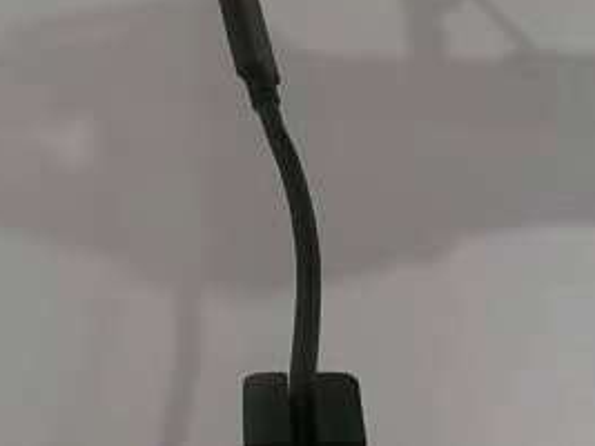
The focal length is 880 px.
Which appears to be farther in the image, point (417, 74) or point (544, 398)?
point (417, 74)

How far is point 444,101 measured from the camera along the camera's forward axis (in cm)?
27.5

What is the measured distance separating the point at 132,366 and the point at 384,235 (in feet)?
0.26

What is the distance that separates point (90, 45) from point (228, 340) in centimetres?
10.7

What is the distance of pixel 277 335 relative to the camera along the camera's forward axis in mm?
225

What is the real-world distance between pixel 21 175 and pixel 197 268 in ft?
0.19

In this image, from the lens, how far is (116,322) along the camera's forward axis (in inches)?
8.76

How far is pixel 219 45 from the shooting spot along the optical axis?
278 millimetres

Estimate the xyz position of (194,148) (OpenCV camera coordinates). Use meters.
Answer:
(-0.029, -0.021, 0.255)

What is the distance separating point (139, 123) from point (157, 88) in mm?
14

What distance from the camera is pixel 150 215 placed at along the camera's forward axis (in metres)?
0.24

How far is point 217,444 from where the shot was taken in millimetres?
207

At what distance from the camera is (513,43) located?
0.29 meters

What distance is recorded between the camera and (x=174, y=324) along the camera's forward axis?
0.734 feet

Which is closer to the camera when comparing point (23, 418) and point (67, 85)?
point (23, 418)

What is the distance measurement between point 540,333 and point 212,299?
8.7 cm

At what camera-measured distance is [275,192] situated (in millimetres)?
250

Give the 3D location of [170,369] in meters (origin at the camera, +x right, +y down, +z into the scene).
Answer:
(-0.032, 0.037, 0.217)

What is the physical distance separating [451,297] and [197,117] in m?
0.09

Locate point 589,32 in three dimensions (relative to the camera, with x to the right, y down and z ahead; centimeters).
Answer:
(9.5, -6.1, 29.9)
